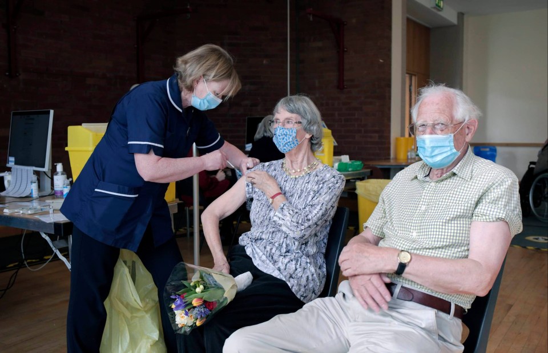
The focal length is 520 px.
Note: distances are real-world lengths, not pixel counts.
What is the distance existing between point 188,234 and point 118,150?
343 centimetres

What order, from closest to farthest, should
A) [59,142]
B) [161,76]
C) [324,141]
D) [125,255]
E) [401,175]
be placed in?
[401,175], [125,255], [324,141], [59,142], [161,76]

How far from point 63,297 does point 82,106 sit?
292cm

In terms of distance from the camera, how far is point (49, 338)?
2.74m

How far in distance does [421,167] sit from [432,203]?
170 millimetres

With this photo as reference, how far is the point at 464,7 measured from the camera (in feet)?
29.4

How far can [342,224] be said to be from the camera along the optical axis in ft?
6.23

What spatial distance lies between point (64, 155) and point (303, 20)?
11.6ft

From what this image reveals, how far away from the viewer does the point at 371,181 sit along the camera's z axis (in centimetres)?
261

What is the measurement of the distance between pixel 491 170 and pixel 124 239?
1266 millimetres

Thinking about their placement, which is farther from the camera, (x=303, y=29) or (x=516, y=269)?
(x=303, y=29)

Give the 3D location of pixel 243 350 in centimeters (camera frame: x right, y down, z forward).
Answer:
(-9, 49, 145)

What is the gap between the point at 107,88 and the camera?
597cm

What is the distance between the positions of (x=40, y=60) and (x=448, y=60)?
7071mm

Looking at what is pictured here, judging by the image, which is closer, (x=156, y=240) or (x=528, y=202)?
(x=156, y=240)

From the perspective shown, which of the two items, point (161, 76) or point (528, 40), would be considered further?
point (528, 40)

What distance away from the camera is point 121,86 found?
614 cm

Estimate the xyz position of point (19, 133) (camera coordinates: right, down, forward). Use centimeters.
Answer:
(-156, -27, 318)

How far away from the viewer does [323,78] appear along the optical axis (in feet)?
22.9

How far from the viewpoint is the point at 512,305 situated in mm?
3291

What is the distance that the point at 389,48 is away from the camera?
6.69 metres

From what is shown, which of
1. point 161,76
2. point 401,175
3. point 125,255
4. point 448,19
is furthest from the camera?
point 448,19

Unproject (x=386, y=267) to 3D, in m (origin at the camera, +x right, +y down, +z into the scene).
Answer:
(0.31, 0.25, 1.42)
